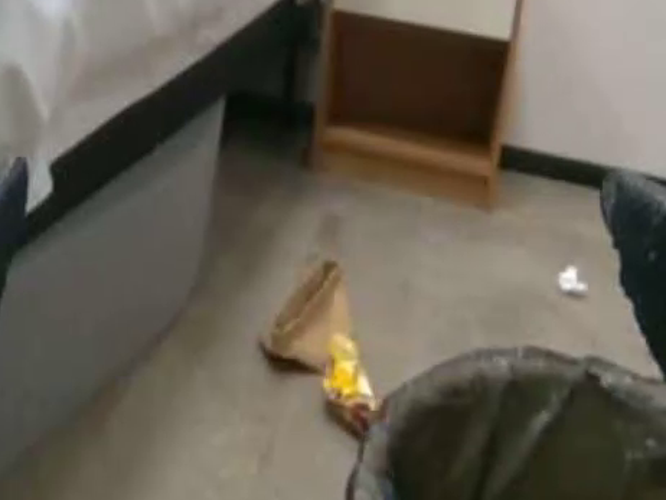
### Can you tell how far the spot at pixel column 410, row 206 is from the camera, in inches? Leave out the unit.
55.6

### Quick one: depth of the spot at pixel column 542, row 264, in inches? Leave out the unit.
51.2

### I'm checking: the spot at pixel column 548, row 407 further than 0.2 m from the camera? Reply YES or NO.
YES

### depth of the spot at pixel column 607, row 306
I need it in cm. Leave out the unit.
121.3

